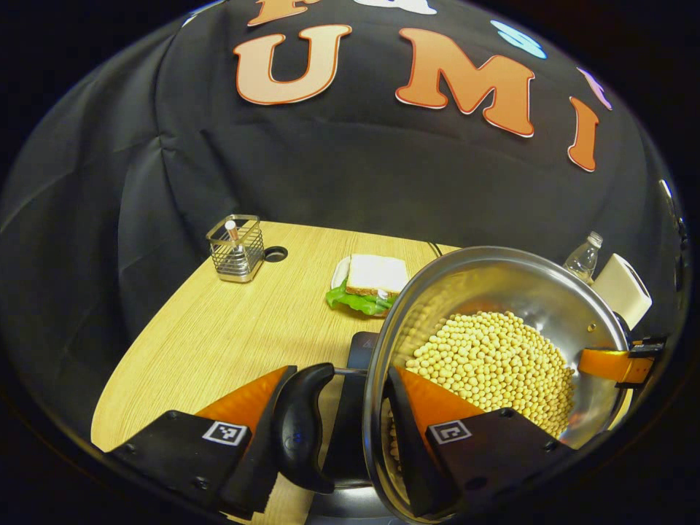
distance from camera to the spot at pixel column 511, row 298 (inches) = 7.4
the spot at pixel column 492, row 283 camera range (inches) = 7.1
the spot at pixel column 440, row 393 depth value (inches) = 3.5
